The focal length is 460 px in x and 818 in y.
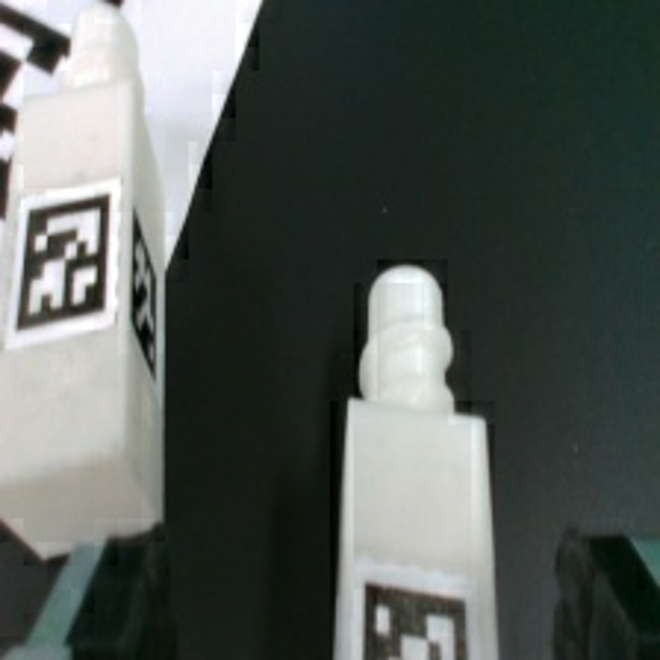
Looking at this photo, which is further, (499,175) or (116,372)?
(499,175)

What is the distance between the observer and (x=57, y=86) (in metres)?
0.165

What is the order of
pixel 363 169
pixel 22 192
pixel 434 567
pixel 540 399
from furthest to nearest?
1. pixel 363 169
2. pixel 540 399
3. pixel 22 192
4. pixel 434 567

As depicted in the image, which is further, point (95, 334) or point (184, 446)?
point (184, 446)

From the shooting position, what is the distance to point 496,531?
12.6cm

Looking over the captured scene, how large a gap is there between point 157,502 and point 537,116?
14.5cm

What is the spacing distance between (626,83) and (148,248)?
0.171 meters

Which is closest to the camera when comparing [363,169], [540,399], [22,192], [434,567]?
[434,567]

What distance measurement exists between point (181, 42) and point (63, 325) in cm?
9.0

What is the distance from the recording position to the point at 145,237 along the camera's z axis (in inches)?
4.96

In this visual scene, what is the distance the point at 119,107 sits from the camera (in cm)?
12.2

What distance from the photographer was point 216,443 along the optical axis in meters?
0.129

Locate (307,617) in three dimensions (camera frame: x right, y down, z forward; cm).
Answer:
(-0.7, 4.1, 11.7)

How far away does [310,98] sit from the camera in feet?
0.548

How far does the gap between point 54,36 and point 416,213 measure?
13.7cm

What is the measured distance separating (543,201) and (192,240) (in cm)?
11.6

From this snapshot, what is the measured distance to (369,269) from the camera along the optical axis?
147 millimetres

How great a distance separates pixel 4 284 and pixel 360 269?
0.306 ft

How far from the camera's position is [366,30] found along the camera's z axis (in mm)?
177

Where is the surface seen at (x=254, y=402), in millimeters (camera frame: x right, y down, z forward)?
(-23, 12, 133)

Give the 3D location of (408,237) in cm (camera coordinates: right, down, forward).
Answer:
(2.4, -1.6, 15.1)

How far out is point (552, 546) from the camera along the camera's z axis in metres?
0.125

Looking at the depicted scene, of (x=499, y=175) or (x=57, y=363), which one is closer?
(x=57, y=363)
